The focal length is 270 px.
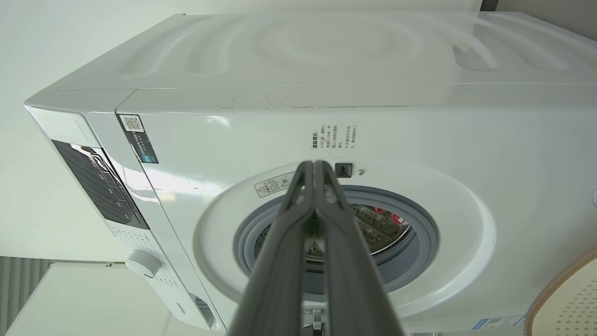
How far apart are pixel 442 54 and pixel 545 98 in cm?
16.5

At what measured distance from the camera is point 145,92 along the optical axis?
1.038ft

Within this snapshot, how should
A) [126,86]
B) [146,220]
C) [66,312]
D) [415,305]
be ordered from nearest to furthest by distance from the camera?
[126,86]
[146,220]
[415,305]
[66,312]

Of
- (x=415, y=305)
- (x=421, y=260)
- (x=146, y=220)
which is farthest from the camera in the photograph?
(x=415, y=305)

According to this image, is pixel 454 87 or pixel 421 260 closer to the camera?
pixel 454 87

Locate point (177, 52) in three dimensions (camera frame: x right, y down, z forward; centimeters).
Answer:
(-19.5, -18.7, 43.6)

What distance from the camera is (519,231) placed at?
39.8cm

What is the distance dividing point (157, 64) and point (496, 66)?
1.568ft

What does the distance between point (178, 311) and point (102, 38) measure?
856 millimetres

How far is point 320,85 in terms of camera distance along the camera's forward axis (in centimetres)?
31.9

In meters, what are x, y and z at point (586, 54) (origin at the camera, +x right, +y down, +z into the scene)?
(0.481, -0.188, 0.405)

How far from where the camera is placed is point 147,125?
0.976 feet

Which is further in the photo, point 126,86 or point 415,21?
point 415,21

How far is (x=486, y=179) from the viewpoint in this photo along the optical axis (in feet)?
1.089

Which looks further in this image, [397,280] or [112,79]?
[397,280]

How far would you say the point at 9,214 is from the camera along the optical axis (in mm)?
1413

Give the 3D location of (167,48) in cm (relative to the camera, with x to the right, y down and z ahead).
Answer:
(-21.8, -19.9, 45.1)

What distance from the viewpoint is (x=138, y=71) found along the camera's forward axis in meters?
0.369

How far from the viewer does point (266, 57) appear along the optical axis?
40.5cm

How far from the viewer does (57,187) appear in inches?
49.06

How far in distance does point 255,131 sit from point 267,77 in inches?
3.62

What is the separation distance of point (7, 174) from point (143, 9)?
1.113 meters

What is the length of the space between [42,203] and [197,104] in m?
1.559
